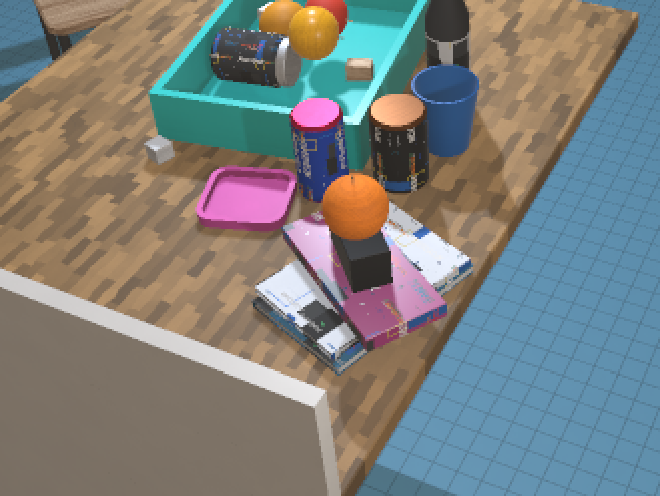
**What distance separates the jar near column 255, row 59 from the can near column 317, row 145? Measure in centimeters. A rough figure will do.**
27

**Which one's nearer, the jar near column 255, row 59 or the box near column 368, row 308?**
box

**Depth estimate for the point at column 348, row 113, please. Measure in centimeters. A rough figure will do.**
151

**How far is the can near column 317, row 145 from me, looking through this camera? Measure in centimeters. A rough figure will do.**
131

